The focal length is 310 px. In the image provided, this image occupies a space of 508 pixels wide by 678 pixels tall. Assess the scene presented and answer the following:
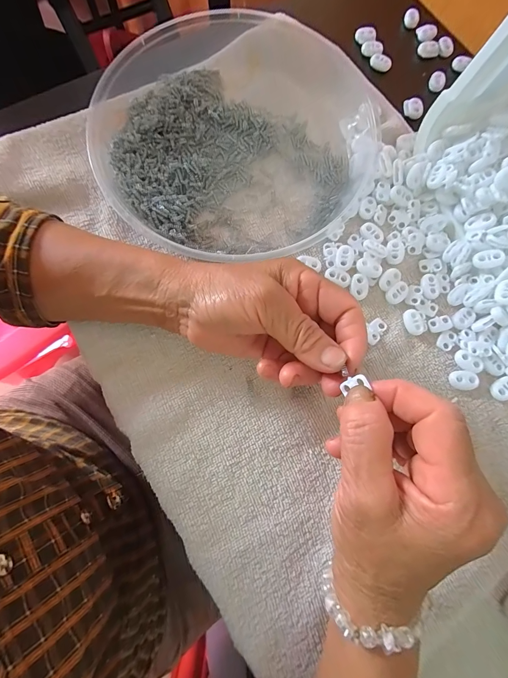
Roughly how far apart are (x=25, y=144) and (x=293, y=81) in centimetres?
25.4

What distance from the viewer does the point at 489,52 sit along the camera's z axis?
22.0cm

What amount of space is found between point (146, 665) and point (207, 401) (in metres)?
0.32

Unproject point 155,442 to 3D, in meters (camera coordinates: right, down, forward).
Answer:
(-0.072, 0.076, 0.230)

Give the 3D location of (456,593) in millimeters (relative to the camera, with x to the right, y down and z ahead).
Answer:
(138, 173, 212)

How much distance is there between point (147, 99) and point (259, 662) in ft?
1.48

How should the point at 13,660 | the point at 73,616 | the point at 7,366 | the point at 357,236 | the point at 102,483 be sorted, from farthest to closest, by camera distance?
the point at 7,366 → the point at 102,483 → the point at 357,236 → the point at 73,616 → the point at 13,660

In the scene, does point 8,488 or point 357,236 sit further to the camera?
point 357,236

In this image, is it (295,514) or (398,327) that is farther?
(398,327)

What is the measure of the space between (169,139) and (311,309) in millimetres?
216

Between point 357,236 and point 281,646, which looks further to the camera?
point 357,236

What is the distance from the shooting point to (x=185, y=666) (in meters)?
0.69

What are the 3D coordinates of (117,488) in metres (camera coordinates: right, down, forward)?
(-0.141, 0.155, 0.323)

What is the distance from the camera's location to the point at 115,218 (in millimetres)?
269

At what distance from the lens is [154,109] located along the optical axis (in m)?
0.28

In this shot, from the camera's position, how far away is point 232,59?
0.987 ft

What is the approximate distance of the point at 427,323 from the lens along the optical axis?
0.860ft

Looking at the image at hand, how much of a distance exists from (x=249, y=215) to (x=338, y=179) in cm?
8.9

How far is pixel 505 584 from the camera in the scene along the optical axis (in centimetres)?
22.1

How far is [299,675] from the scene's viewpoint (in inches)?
7.97

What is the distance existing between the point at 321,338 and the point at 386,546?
101mm

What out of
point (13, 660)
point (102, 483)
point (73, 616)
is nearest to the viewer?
point (13, 660)

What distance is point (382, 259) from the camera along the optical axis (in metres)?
0.27
